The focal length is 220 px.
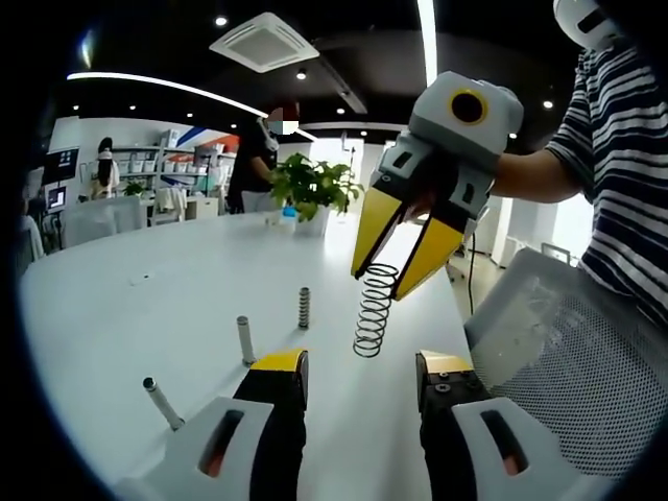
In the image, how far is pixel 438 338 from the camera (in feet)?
0.965

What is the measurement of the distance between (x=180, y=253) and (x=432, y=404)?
64.9cm

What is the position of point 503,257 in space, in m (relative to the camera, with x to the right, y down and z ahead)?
(2.686, 0.000, 3.315)

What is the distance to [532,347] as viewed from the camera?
19.2 cm

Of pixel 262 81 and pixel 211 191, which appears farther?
pixel 211 191

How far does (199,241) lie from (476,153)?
76.0 cm

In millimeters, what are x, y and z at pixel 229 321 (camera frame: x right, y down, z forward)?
(-171, 89, 259)

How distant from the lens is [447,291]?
0.484 metres

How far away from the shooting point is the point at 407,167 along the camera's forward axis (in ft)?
0.443

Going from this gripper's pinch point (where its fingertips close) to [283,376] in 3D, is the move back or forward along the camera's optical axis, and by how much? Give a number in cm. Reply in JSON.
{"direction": "back", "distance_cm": 3.5}

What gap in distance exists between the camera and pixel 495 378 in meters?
0.215

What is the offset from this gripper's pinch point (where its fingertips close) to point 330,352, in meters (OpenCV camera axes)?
(-0.031, 0.054, 0.129)

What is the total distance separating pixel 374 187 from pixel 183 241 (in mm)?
732

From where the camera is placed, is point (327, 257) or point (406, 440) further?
point (327, 257)

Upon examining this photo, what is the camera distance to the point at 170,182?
3.135 m

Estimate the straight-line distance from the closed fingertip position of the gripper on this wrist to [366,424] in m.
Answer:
0.094

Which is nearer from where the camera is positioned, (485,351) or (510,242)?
(485,351)

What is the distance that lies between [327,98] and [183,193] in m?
2.802

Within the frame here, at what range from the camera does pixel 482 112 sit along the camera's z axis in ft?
0.366

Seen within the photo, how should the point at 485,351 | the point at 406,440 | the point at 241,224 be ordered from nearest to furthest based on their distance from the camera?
the point at 406,440
the point at 485,351
the point at 241,224

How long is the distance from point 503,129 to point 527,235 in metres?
3.974

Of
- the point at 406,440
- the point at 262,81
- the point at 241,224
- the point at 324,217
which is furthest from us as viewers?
the point at 262,81

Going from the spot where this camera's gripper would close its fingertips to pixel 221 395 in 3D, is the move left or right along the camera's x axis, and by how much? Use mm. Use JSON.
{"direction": "left", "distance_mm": 125}

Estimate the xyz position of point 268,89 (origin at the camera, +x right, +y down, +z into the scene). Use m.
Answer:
(-1.420, -2.805, 2.695)

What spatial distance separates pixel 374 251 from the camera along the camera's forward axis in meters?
0.106

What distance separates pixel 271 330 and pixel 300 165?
67.6 centimetres

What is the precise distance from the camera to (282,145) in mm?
4463
